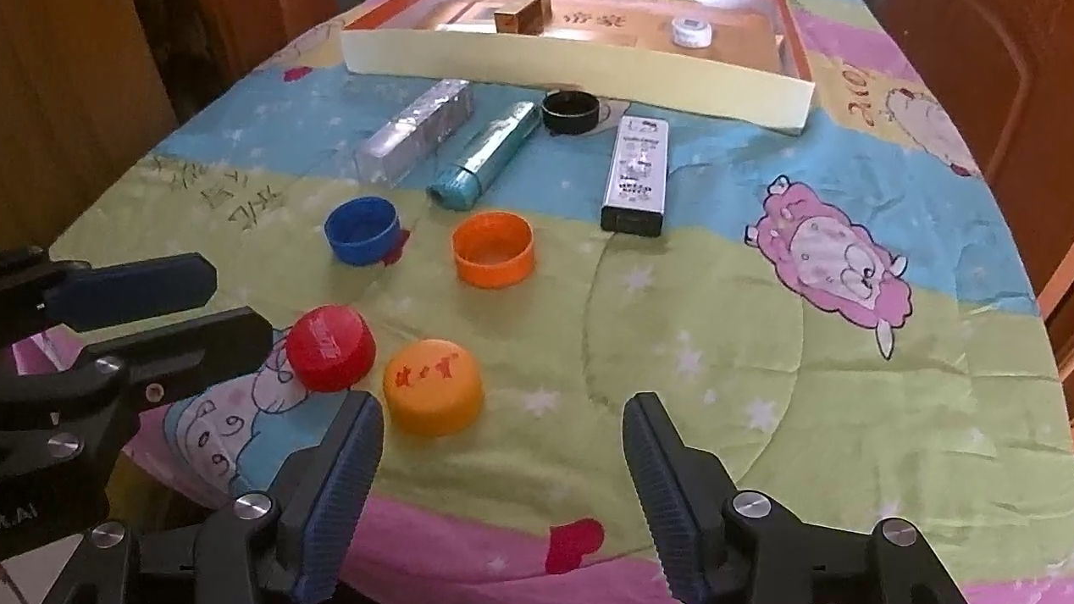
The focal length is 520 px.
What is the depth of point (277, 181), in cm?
25.0
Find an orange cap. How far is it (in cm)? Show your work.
Pixel: (434, 388)
Edges: (424, 339), (440, 435)
Size in pixels = √((440 − 424)² + (435 − 339)²) = 97 px
Actual size ≈ 3.0 cm
Distance from the camera = focal length × actual size ÷ size in pixels = 520 × 3.0 ÷ 97 = 16.1 cm
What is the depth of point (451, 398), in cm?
14.5
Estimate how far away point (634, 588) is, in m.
0.114
